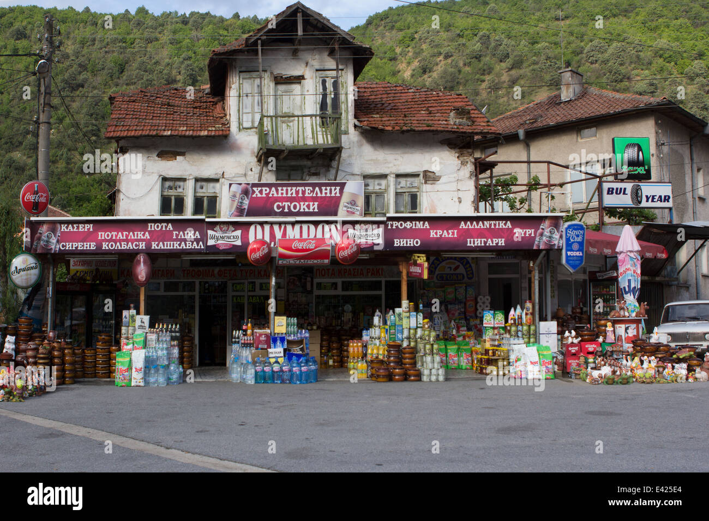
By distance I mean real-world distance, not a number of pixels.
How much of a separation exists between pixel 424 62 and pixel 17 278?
52542mm

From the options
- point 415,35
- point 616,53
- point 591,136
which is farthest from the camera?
point 415,35

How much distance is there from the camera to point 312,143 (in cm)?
1903

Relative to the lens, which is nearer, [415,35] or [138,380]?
[138,380]

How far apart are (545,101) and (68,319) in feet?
81.6

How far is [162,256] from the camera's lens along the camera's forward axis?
17.0 m

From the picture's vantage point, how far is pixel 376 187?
19594 millimetres

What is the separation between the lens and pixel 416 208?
63.9ft

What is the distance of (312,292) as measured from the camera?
1938 cm

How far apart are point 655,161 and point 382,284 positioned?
1356 centimetres

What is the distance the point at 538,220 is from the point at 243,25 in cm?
3864

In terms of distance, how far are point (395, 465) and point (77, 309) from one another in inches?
595

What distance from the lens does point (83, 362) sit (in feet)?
52.7

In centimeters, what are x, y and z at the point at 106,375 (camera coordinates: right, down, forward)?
(-618, 286, 1595)

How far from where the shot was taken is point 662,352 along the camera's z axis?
49.5ft

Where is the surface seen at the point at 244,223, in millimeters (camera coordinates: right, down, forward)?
(-2727, -923, 15805)

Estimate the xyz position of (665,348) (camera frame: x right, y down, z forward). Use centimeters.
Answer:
(733, 207, 1507)

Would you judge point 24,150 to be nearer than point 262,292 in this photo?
No

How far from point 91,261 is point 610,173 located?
19.9m

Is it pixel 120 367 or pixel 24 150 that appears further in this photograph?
pixel 24 150

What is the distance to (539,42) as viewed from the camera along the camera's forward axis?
188ft

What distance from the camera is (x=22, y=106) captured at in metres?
47.0

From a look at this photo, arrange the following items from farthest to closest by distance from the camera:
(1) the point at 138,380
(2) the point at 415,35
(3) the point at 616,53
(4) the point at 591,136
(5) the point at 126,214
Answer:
(2) the point at 415,35 > (3) the point at 616,53 > (4) the point at 591,136 > (5) the point at 126,214 > (1) the point at 138,380
